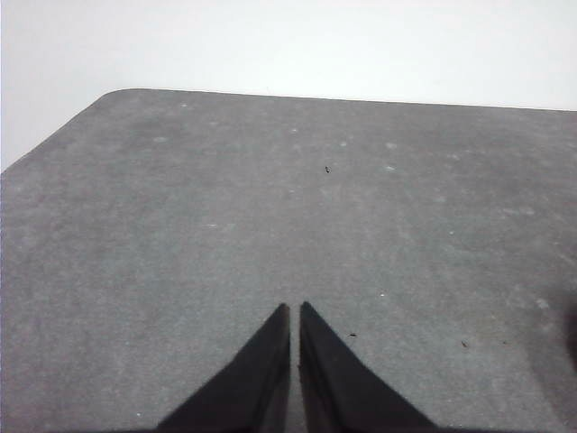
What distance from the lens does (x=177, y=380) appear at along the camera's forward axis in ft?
0.771

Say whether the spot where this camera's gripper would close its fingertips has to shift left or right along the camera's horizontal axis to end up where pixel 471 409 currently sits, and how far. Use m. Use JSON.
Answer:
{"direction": "right", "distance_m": 0.097}

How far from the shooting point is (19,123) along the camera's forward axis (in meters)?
0.712

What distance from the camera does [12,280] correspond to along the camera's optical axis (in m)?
0.295

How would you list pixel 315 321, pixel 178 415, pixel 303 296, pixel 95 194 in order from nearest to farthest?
pixel 178 415, pixel 315 321, pixel 303 296, pixel 95 194

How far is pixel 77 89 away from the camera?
68.7 cm

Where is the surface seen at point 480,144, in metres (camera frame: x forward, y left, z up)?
(0.568, -0.256, 0.100)

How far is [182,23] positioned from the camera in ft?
2.094

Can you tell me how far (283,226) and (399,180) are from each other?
166 mm

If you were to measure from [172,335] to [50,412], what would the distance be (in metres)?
0.074

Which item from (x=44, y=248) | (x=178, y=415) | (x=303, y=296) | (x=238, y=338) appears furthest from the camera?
(x=44, y=248)

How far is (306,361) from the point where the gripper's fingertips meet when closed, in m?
0.025

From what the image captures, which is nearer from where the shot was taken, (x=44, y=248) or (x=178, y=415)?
(x=178, y=415)

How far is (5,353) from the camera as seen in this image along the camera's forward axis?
9.58 inches

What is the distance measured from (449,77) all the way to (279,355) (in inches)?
27.80

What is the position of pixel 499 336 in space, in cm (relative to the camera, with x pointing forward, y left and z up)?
(27.6, -13.7, -8.1)

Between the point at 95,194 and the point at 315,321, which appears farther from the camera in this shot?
the point at 95,194

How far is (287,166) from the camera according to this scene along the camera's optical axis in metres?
0.478

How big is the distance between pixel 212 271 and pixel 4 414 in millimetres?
149

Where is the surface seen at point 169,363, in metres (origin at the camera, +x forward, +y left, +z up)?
(0.244, 0.075, -0.087)

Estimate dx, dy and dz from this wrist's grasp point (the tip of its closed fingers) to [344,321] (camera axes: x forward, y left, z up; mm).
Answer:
(156, -33, -42)

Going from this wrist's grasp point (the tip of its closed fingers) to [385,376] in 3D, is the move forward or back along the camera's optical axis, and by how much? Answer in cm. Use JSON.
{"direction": "forward", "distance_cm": 12.2}

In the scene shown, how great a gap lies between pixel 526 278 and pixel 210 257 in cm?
25.4

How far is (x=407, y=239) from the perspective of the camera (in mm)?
366

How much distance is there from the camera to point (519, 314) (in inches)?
11.62

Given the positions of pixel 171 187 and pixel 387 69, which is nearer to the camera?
pixel 171 187

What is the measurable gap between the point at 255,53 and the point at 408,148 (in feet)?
0.988
